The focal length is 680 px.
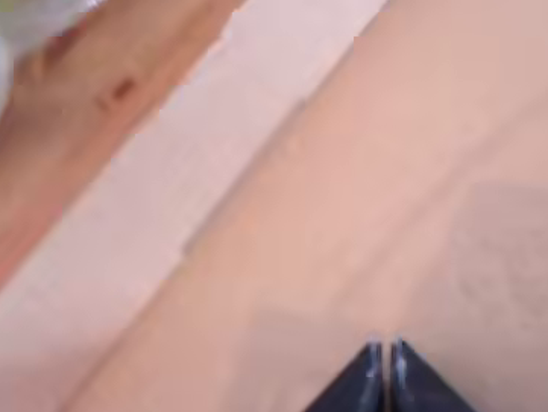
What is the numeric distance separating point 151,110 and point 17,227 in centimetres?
7.2

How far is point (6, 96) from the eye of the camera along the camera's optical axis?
1.086 feet

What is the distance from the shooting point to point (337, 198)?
155 mm

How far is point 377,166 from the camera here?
0.15 metres

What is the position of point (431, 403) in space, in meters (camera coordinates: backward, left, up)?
(-0.101, -0.024, -0.030)

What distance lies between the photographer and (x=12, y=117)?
0.33 meters

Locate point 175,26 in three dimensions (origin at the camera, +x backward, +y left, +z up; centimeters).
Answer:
(-31.1, 4.2, 7.8)

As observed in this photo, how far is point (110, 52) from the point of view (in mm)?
319

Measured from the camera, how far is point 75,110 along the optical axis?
31.3 centimetres

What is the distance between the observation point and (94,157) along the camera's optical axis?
29.7 centimetres

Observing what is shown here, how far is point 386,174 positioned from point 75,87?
205mm

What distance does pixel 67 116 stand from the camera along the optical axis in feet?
1.02

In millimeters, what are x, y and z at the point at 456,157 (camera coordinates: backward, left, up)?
(-148, -40, 11)

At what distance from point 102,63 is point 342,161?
0.626 feet

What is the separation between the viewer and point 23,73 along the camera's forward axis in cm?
33.5
